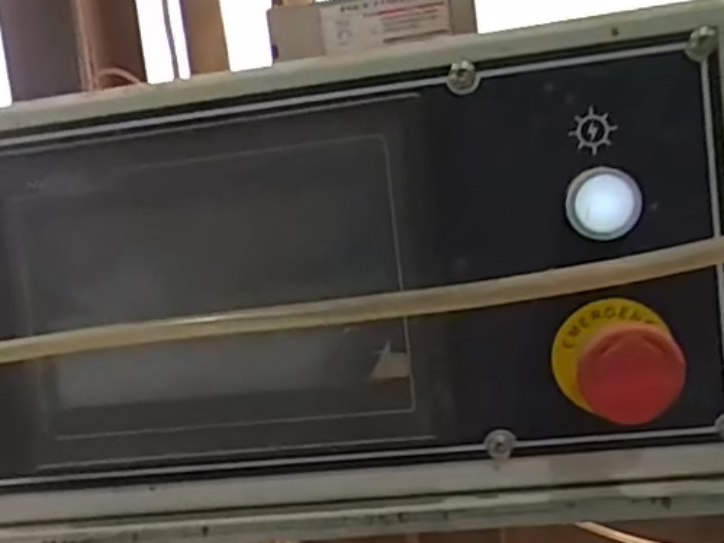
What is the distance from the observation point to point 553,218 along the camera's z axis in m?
0.34

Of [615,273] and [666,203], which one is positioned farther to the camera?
[666,203]

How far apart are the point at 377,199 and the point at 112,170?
0.12 m

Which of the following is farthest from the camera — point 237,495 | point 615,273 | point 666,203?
point 237,495

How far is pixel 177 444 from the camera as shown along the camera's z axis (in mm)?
373

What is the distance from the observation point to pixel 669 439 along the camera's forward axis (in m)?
0.35

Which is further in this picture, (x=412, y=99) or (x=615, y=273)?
(x=412, y=99)

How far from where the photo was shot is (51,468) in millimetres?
371

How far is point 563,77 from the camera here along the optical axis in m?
0.34

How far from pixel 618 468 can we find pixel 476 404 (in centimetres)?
6.7

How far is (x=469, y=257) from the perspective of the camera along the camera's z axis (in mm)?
344

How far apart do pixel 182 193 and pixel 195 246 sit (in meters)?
0.02

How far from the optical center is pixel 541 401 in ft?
1.14

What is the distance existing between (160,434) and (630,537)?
0.79m

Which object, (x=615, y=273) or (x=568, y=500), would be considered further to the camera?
(x=568, y=500)

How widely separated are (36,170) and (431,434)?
8.34 inches

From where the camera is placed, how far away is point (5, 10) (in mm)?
1760

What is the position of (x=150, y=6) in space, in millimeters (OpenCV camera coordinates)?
(-557, -696, 2099)

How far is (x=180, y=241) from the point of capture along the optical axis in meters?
0.36

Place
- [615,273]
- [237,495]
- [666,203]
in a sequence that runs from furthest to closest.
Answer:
1. [237,495]
2. [666,203]
3. [615,273]

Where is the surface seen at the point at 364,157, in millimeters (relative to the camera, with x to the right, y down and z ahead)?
(1, -48, 339)

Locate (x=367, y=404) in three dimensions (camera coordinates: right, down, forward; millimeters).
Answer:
(3, 59, 357)

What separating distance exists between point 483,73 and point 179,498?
0.24 m
